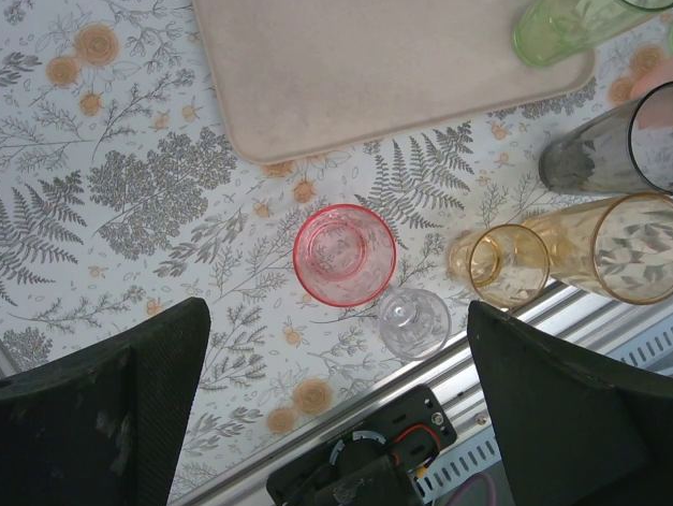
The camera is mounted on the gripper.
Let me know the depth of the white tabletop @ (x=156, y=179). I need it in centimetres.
Approx. 41.0 cm.
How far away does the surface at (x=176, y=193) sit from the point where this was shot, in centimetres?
Approx. 41.3 cm.
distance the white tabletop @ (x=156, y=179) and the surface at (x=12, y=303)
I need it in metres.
Approx. 0.186 m.
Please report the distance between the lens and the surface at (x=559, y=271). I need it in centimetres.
Approx. 36.1 cm.
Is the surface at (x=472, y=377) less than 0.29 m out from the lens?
No.
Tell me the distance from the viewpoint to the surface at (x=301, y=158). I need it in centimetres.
Approx. 42.0 cm.
